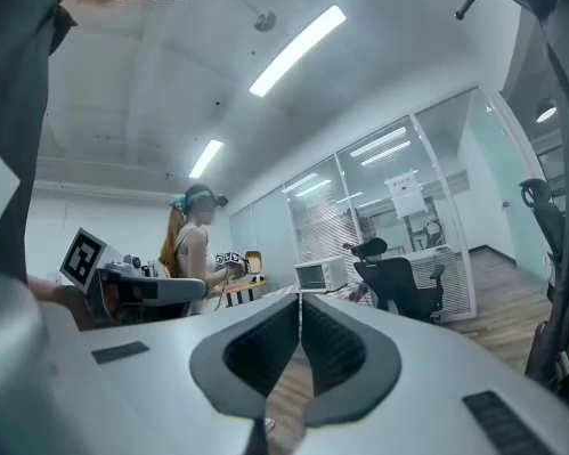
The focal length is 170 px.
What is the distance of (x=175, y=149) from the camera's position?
10.203 feet

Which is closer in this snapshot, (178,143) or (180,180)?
(178,143)

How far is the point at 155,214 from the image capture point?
11.037ft

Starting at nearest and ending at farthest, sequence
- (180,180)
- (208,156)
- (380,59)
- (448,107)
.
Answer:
(448,107) < (380,59) < (208,156) < (180,180)

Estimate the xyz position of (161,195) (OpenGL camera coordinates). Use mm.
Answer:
(-2682, 637, -3348)

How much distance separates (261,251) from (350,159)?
222.3 cm

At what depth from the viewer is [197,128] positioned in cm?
270.3

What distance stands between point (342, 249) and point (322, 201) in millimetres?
704

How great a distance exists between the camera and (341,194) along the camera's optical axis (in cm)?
207.3

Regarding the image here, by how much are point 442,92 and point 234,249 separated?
455.7 centimetres

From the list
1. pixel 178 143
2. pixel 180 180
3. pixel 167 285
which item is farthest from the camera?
pixel 180 180

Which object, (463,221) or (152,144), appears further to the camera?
(152,144)

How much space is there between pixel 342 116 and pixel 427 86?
1.152m

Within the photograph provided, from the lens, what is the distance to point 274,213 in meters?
3.004

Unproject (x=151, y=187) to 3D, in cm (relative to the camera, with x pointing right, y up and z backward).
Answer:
(-309.6, 84.8, -345.7)

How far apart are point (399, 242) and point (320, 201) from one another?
1.135 metres

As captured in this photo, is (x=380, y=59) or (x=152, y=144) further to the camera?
(x=152, y=144)

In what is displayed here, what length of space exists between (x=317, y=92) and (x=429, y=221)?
228.2 cm

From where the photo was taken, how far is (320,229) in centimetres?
230.5

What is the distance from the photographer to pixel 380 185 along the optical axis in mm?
1729

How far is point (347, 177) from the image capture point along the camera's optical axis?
200.9 centimetres

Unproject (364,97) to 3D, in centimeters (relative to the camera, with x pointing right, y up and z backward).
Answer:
(101.9, 170.3, -175.2)

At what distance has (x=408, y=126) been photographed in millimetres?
1438
